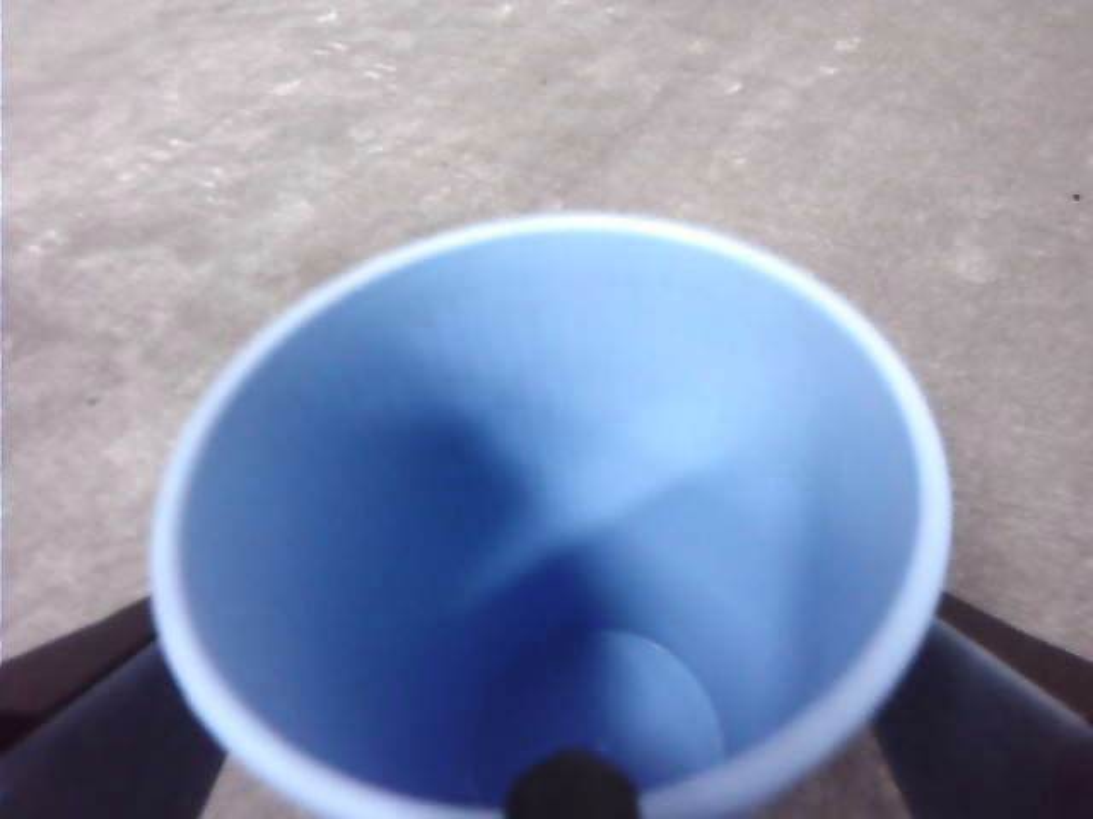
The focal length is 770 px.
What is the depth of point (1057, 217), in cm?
26.7
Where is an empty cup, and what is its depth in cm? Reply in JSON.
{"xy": [547, 514], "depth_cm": 13.9}
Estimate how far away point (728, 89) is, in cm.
34.9
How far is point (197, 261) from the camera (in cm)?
29.5
